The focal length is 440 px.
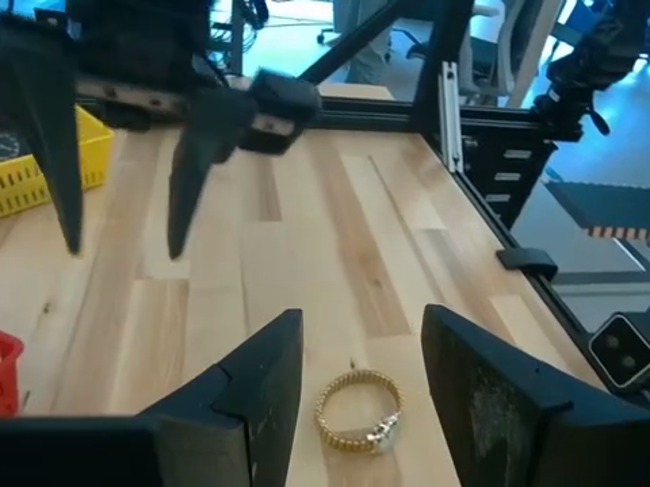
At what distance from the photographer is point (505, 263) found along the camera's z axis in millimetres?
437

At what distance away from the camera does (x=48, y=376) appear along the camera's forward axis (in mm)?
286

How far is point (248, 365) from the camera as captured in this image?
0.238 ft

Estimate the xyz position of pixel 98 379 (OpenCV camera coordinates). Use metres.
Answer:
(-0.151, 0.091, 0.290)

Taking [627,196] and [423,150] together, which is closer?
[423,150]

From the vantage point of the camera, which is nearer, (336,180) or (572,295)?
(336,180)

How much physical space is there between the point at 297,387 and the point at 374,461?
0.213 m

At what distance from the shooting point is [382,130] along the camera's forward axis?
25.44 inches

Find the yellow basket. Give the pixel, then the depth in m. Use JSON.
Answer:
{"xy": [8, 171], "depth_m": 0.373}

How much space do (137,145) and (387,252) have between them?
12.85 inches

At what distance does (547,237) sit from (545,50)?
3.250 feet

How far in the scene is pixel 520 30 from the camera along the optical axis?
1.999 m

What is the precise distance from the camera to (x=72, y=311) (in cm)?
32.8

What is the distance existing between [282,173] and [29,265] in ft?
0.886

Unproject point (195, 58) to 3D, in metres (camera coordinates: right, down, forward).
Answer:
(-0.061, -0.087, 0.207)

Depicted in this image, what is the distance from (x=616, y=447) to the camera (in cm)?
4.5

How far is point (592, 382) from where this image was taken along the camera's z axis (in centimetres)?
33.9

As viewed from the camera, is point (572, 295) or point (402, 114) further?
point (572, 295)

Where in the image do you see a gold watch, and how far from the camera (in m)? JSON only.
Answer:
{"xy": [358, 409], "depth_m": 0.298}
